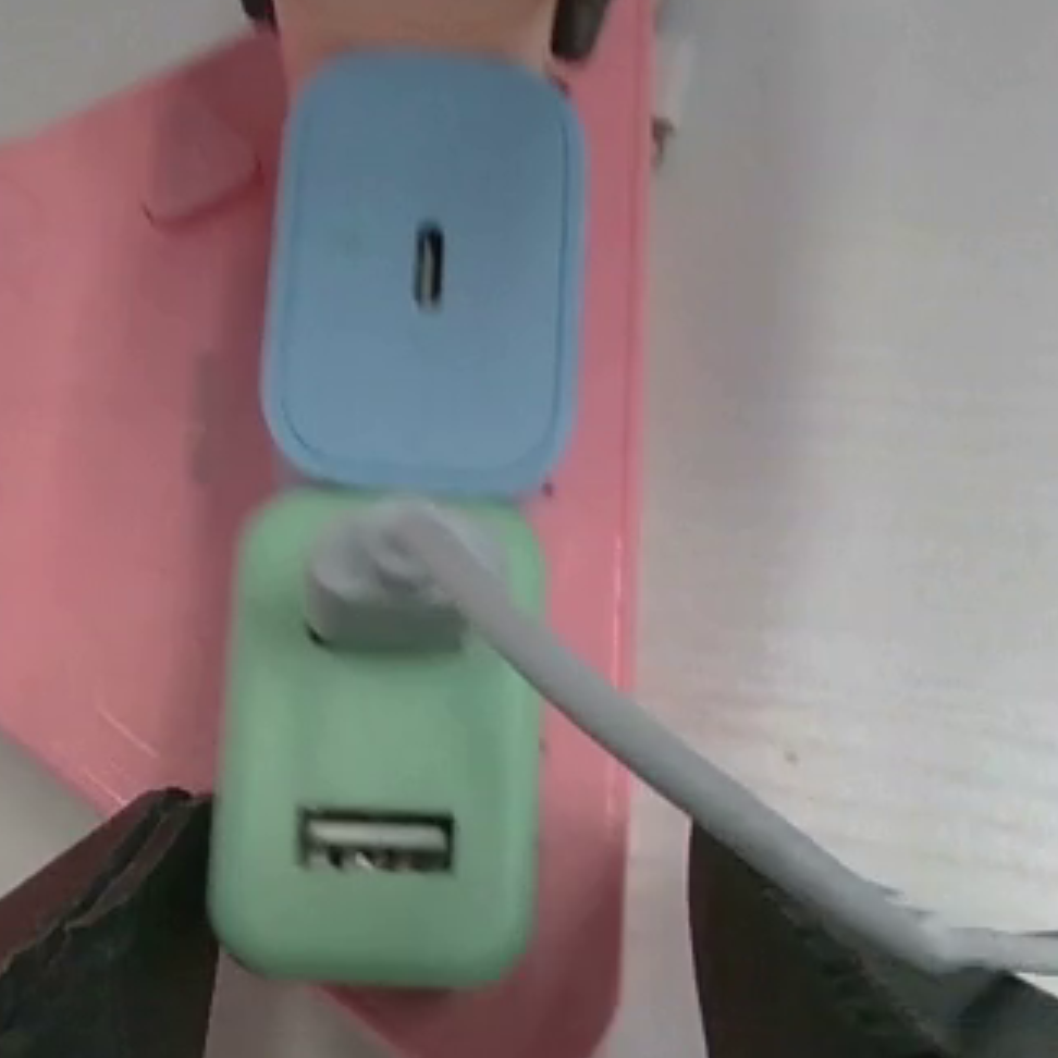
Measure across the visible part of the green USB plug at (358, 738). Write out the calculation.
Actual size ≈ 2.4 cm
Endpoints: (223, 732), (536, 747)
Size in the image = √((536 − 223)² + (747 − 732)²) = 313 px
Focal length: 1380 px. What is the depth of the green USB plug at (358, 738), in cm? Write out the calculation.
Distance from the camera = focal length × actual size ÷ size in the image = 1380 × 2.4 ÷ 313 = 10.6 cm
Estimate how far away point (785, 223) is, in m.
0.212
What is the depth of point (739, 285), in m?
0.210
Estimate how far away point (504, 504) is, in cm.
11.3
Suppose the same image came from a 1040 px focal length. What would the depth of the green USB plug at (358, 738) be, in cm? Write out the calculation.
Distance from the camera = focal length × actual size ÷ size in the image = 1040 × 2.4 ÷ 313 = 8.0 cm
